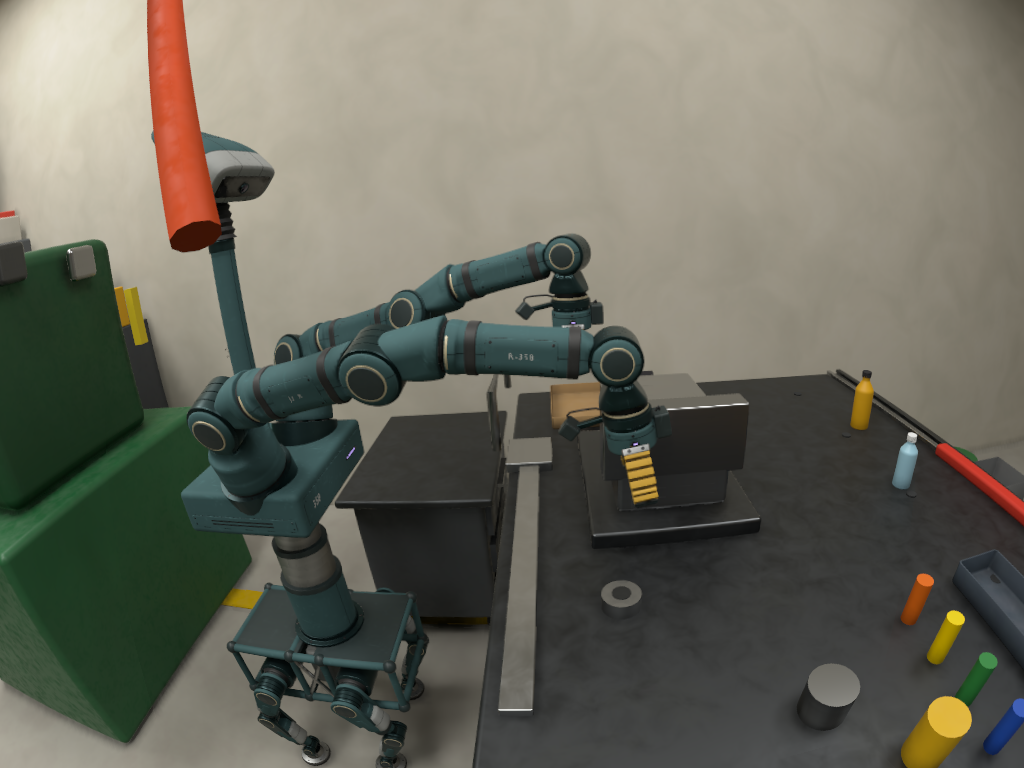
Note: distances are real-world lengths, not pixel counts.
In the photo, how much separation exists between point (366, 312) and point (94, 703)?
161.1cm

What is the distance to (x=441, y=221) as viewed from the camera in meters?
2.240

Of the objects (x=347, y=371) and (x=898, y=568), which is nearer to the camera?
(x=347, y=371)

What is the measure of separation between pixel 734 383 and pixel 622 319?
27.40 inches

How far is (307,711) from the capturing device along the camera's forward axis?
1.444 m

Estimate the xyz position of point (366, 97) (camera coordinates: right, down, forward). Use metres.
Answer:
(-0.664, -1.307, 2.057)

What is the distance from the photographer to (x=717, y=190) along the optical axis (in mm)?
2118

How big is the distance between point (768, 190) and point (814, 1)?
42.06 inches

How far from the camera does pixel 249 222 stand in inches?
89.40

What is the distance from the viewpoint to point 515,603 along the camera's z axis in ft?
2.780

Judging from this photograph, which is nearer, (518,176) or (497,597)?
(497,597)

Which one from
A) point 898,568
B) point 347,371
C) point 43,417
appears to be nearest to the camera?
point 347,371

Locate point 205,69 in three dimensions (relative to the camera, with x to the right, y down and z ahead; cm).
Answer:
(-157.6, -161.7, 199.9)

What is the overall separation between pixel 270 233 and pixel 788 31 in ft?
8.875

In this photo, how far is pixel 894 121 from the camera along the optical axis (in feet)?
6.228

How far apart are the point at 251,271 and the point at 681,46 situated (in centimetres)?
232.5

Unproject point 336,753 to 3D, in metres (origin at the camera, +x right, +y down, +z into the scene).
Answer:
(-0.555, 1.168, 1.286)

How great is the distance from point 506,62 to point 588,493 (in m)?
1.873

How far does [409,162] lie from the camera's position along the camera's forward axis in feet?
7.072

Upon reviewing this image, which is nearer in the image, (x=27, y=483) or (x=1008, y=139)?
(x=27, y=483)

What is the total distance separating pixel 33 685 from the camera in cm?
113.4

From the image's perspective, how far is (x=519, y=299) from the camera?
2342 millimetres

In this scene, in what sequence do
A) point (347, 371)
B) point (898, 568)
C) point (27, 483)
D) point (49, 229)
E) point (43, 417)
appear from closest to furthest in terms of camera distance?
point (347, 371), point (898, 568), point (27, 483), point (43, 417), point (49, 229)
